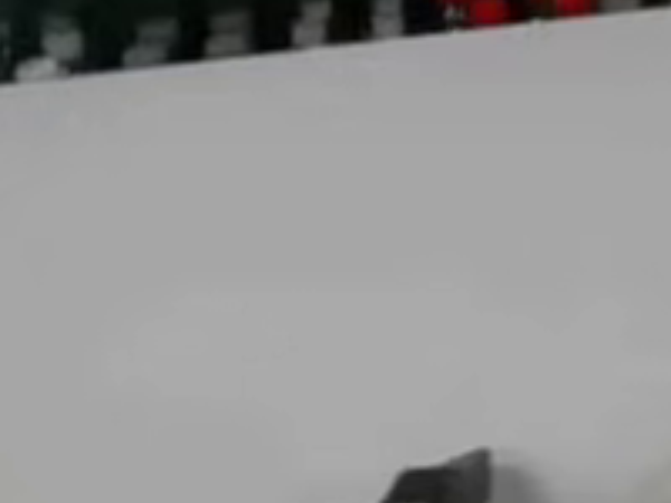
[request] Which lies at the greater depth: point (x=213, y=259) or point (x=229, y=440)?
[reply] point (x=213, y=259)
[request] Measure how far point (x=229, y=440) and point (x=491, y=179) are from each other. A rough figure will do.
[reply] 12 cm
[request] Find the depth of point (x=655, y=88). A rough figure will do.
[reply] 38 cm
[request] i need the depth for point (x=545, y=424)
A rough figure will do.
[reply] 24 cm
[request] Depth of point (x=491, y=179) from the viewer? A rough figure will do.
[reply] 34 cm
[request] How far does point (x=213, y=259) sit from point (x=665, y=249)? A rough figure will do.
[reply] 12 cm
[request] Range to point (x=665, y=249)? A rough figure will do.
[reply] 29 cm
[request] Quick sanity check: point (x=119, y=370) more than 70 cm out from the camera? Reply YES or NO.
[reply] NO
